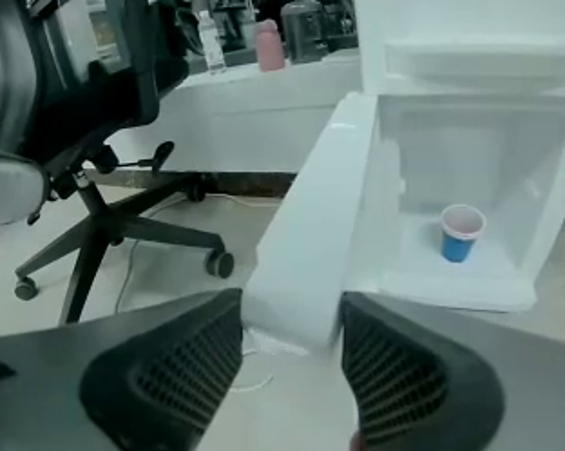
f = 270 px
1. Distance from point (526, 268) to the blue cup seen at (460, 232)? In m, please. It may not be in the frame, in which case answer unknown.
0.130 metres
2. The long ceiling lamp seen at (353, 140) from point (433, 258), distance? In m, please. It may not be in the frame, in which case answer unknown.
unknown
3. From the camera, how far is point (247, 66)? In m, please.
0.807 metres
